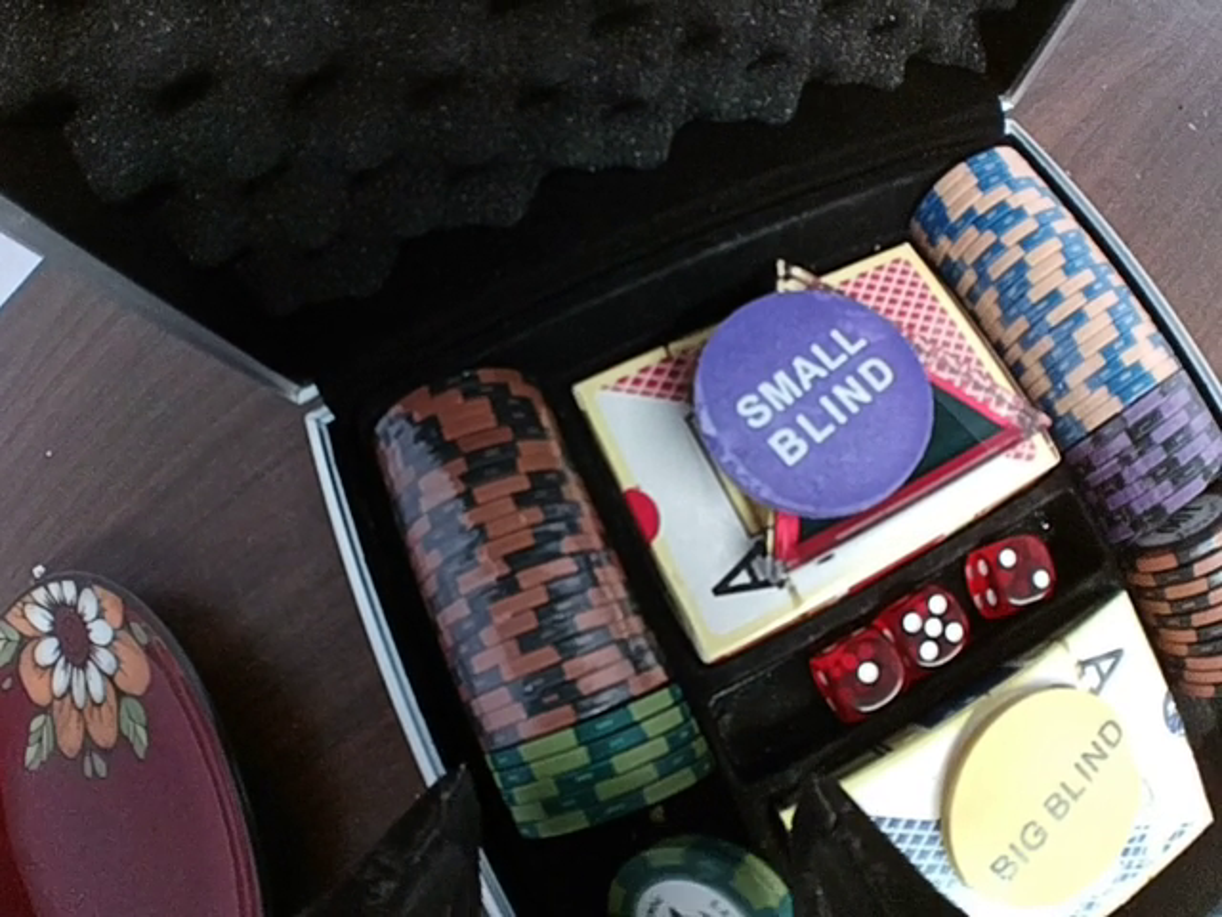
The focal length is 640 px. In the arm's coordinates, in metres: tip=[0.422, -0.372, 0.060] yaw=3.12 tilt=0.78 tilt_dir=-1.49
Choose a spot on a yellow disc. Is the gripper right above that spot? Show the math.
Yellow disc: pixel (1041, 797)
Spot straight below the gripper: (636, 810)
Gap right in the image ≈ 0.078 m
Gap up in the image ≈ -0.006 m (measured parallel to the ground, though from here the point appears above the landing spot)
Image right, in the arm's axes = (cos(yaw), sin(yaw)) = (cos(3.12), sin(3.12)) = (-1.000, 0.022)
Image up, in the arm's axes = (-sin(yaw), cos(yaw)) = (-0.022, -1.000)
Move = gap right * image right + gap up * image up = 0.078 * (-1.000, 0.022) + (-0.006) * (-0.022, -1.000) = (-0.078, 0.008) m
Target = tip + move = (0.422, -0.372) + (-0.078, 0.008) = (0.344, -0.364) m
Length of the move = sqrt((-0.078)^2 + 0.008^2) = 0.078 m
Lined up (within 0.02 m)? 0.078 >= 0.02, so no
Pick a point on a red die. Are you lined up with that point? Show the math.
Red die: pixel (1012, 574)
Spot straight below the gripper: (636, 810)
Gap right in the image ≈ 0.079 m
Gap up in the image ≈ 0.041 m
Image right, in the arm's axes = (cos(yaw), sin(yaw)) = (cos(3.12), sin(3.12)) = (-1.000, 0.022)
Image up, in the arm's axes = (-sin(yaw), cos(yaw)) = (-0.022, -1.000)
Move = gap right * image right + gap up * image up = 0.079 * (-1.000, 0.022) + 0.041 * (-0.022, -1.000) = (-0.080, -0.039) m
Target = tip + move = (0.422, -0.372) + (-0.080, -0.039) = (0.342, -0.411) m
Length of the move = sqrt((-0.080)^2 + (-0.039)^2) = 0.089 m
Lined up (within 0.02 m)? 0.089 >= 0.02, so no
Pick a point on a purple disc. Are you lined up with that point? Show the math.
Purple disc: pixel (812, 396)
Spot straight below the gripper: (636, 810)
Gap right in the image ≈ 0.032 m
Gap up in the image ≈ 0.073 m
Image right, in the arm's axes = (cos(yaw), sin(yaw)) = (cos(3.12), sin(3.12)) = (-1.000, 0.022)
Image up, in the arm's axes = (-sin(yaw), cos(yaw)) = (-0.022, -1.000)
Move = gap right * image right + gap up * image up = 0.032 * (-1.000, 0.022) + 0.073 * (-0.022, -1.000) = (-0.034, -0.072) m
Target = tip + move = (0.422, -0.372) + (-0.034, -0.072) = (0.388, -0.444) m
Length of the move = sqrt((-0.034)^2 + (-0.072)^2) = 0.080 m
Lined up (within 0.02 m)? 0.080 >= 0.02, so no
